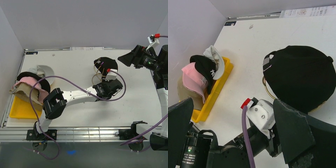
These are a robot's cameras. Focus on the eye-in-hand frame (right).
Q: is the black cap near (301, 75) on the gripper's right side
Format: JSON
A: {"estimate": true}
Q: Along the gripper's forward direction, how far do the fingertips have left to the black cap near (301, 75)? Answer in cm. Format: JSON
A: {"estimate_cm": 12.0}
